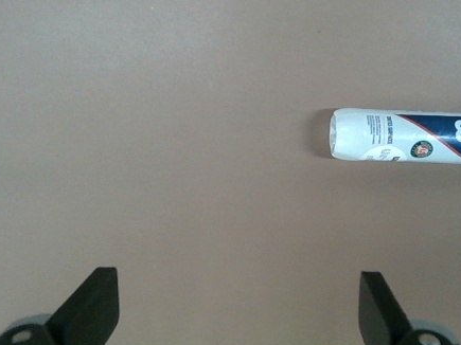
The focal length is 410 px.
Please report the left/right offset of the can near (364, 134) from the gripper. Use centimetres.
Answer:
14.3 cm right
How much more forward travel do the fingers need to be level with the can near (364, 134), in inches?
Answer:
15.5 in
